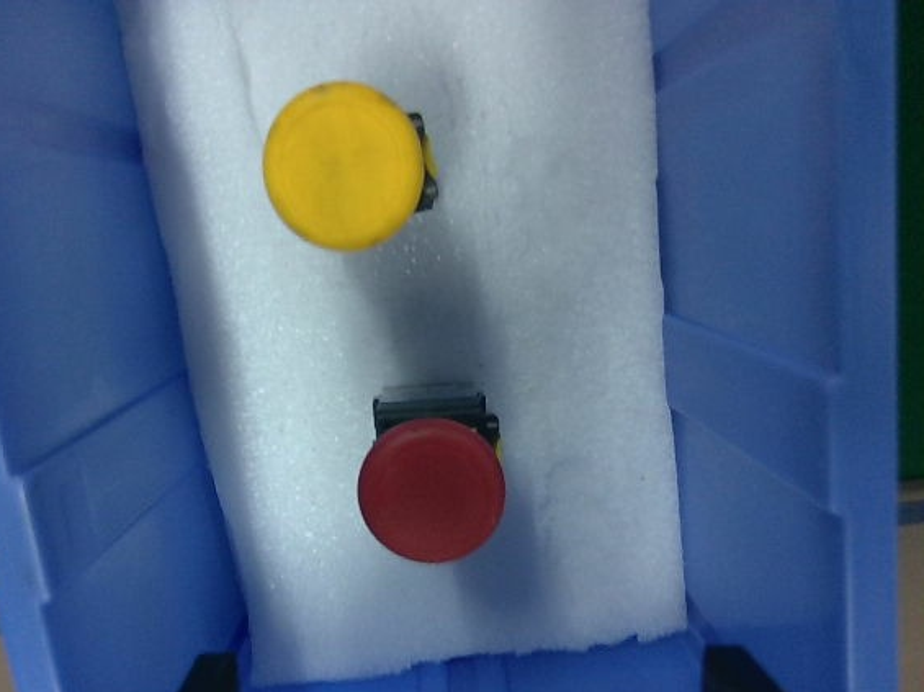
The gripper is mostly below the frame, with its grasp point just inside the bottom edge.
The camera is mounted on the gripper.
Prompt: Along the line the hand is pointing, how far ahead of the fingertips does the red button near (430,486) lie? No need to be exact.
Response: Approx. 4 centimeters

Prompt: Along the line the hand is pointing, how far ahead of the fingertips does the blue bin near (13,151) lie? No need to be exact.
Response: Approx. 3 centimeters

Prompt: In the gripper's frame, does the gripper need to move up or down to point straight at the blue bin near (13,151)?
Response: Up

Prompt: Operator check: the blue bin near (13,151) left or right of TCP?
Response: Left

